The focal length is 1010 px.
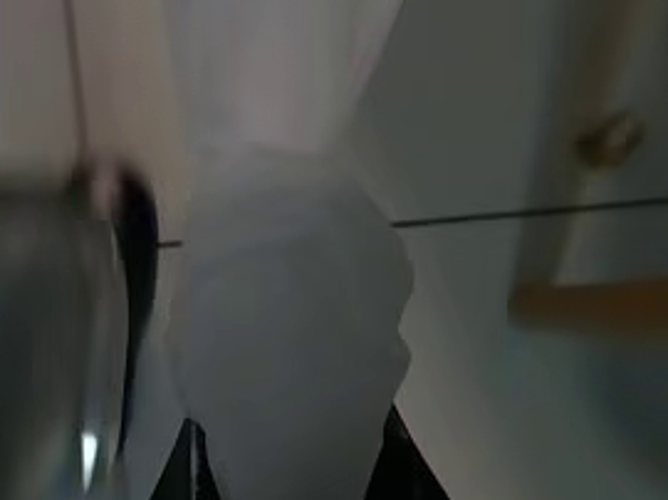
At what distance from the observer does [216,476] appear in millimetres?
76

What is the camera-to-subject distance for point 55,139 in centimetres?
61.5

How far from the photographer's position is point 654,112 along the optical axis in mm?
710

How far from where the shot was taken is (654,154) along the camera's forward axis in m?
0.707

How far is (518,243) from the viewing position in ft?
2.238

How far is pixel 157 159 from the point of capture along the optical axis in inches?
24.61

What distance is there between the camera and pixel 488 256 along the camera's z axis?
0.677m

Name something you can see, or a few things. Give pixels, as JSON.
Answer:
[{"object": "white tissue", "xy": [288, 85]}]
